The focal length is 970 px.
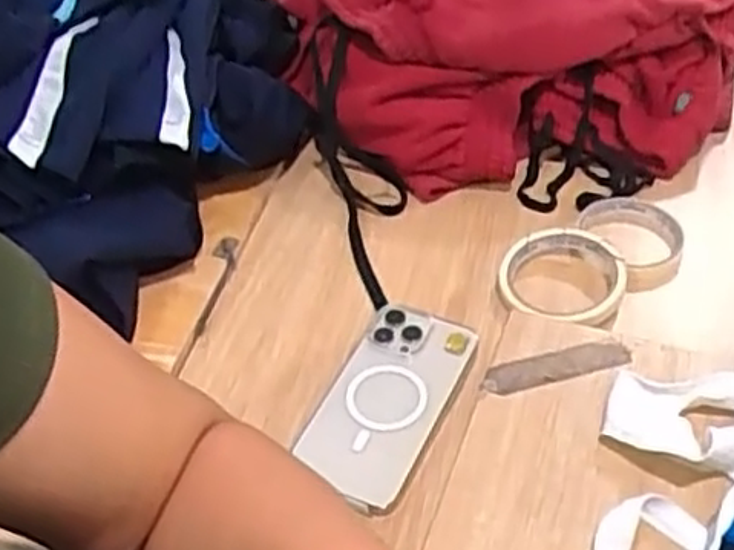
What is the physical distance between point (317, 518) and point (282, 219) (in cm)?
49.8

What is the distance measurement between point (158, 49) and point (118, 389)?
485 millimetres

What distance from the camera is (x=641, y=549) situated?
20.95 inches

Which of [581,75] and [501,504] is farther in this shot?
[581,75]

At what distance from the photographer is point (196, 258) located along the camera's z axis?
0.754m

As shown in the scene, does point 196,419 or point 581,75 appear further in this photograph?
point 581,75

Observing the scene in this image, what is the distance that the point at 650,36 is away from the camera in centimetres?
81.3

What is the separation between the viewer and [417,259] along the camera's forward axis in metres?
0.780

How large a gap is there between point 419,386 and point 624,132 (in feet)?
1.074

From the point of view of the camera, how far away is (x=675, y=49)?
0.821m

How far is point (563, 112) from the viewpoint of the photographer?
829 mm

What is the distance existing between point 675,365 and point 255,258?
335 mm

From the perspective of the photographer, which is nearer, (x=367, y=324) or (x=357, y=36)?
(x=367, y=324)

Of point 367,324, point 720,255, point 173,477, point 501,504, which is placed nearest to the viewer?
point 173,477

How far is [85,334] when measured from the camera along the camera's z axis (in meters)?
0.355

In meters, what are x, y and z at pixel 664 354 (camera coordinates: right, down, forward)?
(0.198, 0.053, 0.636)

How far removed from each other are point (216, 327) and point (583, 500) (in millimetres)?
302

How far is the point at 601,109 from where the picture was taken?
2.716ft

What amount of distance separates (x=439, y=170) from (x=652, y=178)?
0.191m

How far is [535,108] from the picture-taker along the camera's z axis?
32.56 inches

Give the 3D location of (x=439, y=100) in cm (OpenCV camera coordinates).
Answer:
(6.0, -14.5, 80.3)

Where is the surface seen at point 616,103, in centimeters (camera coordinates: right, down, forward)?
(21.4, -14.7, 82.0)

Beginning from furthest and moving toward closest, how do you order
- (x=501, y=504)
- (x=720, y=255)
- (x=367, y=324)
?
1. (x=720, y=255)
2. (x=367, y=324)
3. (x=501, y=504)
